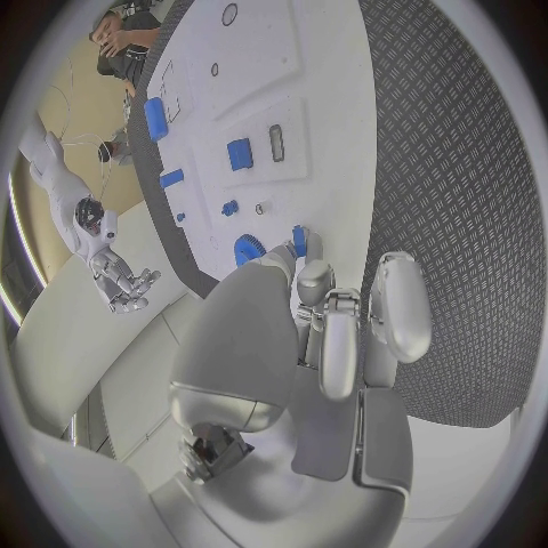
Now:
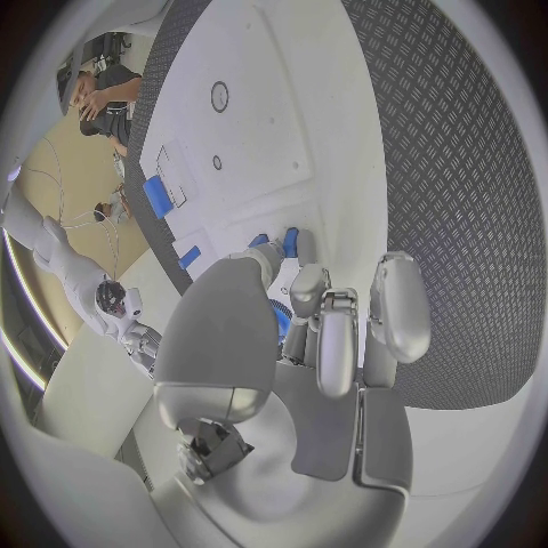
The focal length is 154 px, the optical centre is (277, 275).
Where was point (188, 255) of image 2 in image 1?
[170, 176]
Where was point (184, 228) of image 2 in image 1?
[173, 151]
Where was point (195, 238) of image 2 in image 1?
[182, 160]
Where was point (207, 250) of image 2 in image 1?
[190, 173]
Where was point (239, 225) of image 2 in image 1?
[223, 135]
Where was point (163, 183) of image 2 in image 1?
[163, 102]
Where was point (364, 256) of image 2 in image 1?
[352, 165]
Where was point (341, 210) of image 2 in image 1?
[328, 107]
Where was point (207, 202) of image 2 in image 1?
[198, 116]
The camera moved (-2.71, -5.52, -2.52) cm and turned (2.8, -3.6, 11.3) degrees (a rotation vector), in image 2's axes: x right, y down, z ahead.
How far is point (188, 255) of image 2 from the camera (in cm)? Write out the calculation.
Same point in image 1: (170, 176)
Lens distortion: too large to triangulate
Depth by eye: about 22.2 cm
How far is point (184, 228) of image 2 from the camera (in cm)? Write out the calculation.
Same point in image 1: (173, 151)
Lens distortion: too large to triangulate
Depth by eye: about 25.0 cm
